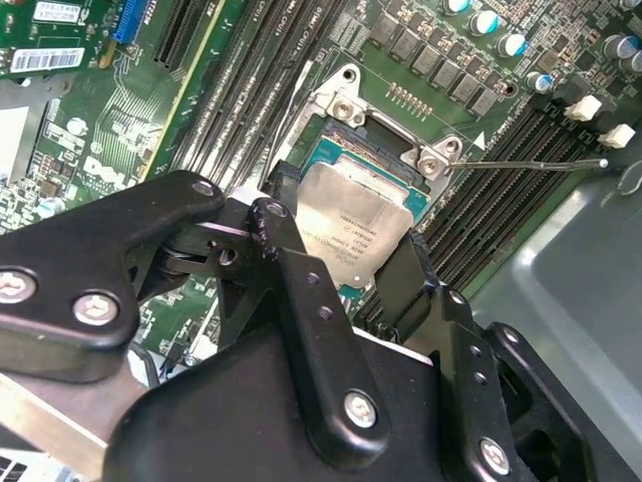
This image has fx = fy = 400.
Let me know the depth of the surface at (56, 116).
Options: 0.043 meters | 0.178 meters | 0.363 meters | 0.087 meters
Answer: 0.178 meters
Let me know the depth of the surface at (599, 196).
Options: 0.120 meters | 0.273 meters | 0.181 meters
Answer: 0.181 meters
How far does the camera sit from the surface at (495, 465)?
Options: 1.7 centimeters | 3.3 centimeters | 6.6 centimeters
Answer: 6.6 centimeters
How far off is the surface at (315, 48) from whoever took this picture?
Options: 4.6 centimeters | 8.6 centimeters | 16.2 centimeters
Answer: 16.2 centimeters
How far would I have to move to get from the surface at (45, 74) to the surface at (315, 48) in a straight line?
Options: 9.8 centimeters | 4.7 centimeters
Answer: 9.8 centimeters
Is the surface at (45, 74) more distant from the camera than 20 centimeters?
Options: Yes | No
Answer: No
